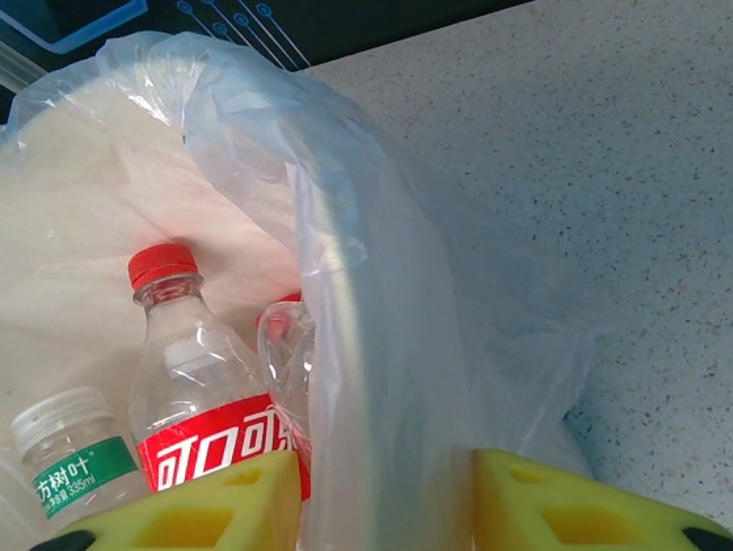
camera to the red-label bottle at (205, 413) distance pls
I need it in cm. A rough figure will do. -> 20 centimetres.
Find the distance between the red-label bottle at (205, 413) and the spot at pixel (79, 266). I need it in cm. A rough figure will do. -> 11 centimetres.
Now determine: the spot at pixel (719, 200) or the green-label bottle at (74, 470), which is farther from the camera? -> The spot at pixel (719, 200).
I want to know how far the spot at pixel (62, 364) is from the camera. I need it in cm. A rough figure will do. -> 28 centimetres.
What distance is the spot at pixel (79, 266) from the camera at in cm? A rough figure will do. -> 25 centimetres.
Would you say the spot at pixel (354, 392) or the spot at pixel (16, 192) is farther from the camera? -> The spot at pixel (16, 192).
